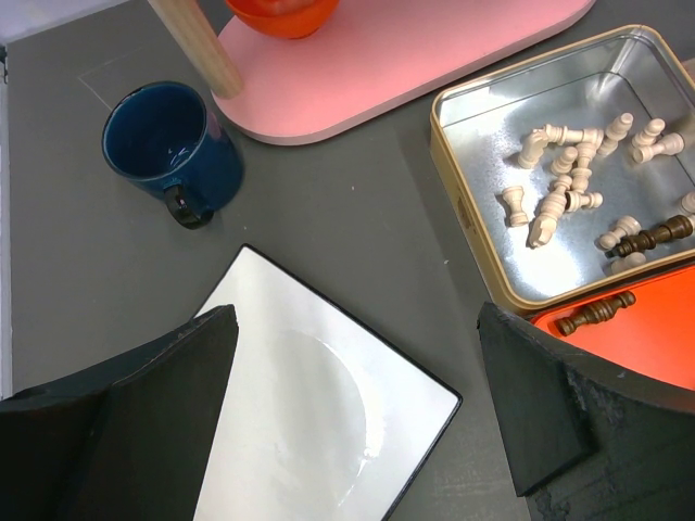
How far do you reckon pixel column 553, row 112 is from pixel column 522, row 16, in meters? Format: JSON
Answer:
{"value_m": 0.090}
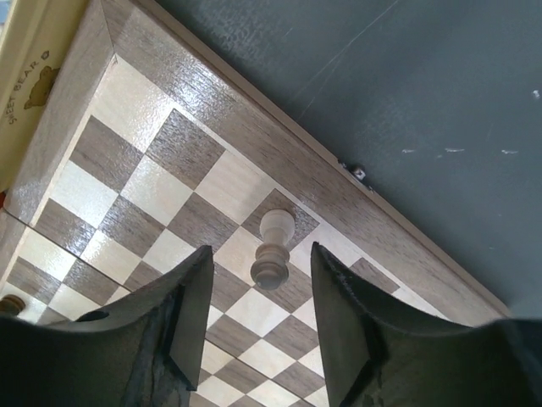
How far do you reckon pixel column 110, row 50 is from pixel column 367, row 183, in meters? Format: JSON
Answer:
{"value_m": 0.143}
